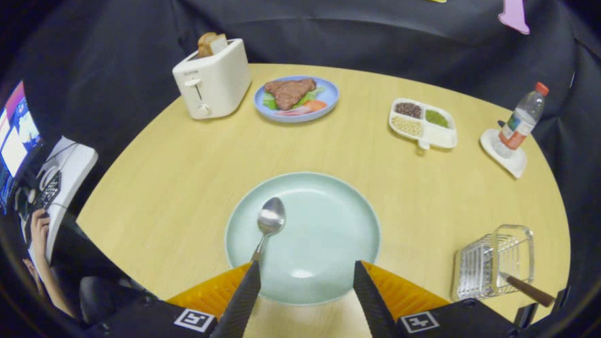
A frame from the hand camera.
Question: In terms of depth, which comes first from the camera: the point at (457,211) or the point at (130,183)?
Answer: the point at (457,211)

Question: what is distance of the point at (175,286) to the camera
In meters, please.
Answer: 0.226 meters

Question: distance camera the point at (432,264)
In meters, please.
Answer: 0.242 meters

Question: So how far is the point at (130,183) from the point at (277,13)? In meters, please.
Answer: 0.789 meters

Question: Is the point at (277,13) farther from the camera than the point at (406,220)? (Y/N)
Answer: Y

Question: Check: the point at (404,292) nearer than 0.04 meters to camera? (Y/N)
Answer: N

